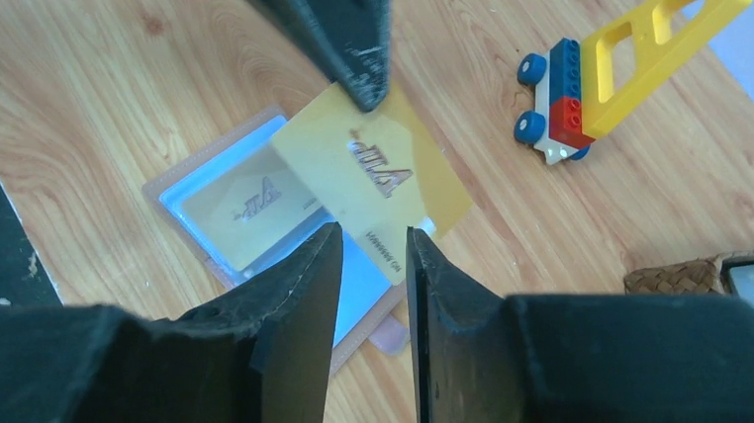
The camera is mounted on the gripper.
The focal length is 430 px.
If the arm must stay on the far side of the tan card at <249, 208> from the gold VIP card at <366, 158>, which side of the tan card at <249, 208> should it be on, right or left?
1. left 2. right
1
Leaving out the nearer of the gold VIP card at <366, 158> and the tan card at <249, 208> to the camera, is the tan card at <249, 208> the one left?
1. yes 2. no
1
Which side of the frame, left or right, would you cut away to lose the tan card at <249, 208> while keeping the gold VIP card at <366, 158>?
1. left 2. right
1
